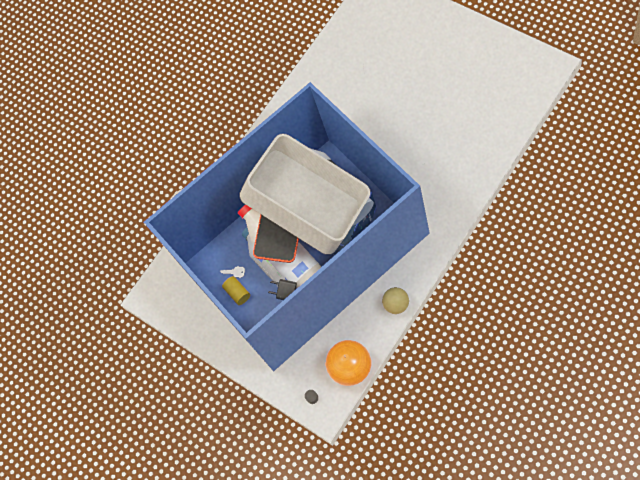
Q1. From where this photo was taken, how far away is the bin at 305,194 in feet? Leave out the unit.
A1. 6.1

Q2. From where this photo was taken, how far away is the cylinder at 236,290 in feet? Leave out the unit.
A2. 6.5

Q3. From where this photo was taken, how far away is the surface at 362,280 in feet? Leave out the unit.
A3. 6.3

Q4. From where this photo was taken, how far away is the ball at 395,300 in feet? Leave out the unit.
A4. 6.3

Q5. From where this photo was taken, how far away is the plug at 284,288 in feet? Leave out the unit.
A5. 6.2

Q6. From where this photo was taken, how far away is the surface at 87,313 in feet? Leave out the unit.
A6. 9.8

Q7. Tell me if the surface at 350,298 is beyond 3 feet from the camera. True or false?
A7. true

